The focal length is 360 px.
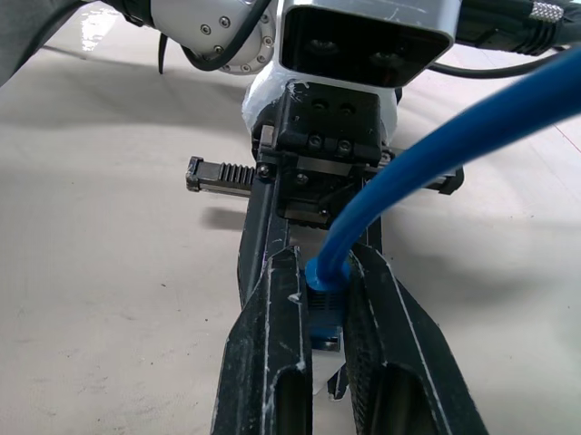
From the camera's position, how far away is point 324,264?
7.6 centimetres

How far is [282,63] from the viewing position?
0.359ft

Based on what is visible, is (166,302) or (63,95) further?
(63,95)

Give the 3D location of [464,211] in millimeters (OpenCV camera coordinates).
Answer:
(89, -3, 177)

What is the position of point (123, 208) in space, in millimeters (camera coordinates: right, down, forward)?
(-69, -4, 151)

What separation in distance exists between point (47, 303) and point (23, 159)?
8.3cm

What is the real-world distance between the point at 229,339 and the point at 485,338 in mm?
106

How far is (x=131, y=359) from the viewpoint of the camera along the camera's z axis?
0.111m

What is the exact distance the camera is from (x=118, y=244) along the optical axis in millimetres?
139

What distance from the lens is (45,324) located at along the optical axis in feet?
0.377

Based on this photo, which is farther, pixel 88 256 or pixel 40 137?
pixel 40 137

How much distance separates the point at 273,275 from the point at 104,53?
234mm

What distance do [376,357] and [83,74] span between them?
238 millimetres

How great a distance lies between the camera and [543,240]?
0.170m

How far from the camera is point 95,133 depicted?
0.183 metres

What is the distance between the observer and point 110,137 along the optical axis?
181 mm

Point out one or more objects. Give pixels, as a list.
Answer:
- cable [435,154]

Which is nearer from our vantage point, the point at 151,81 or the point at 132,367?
the point at 132,367
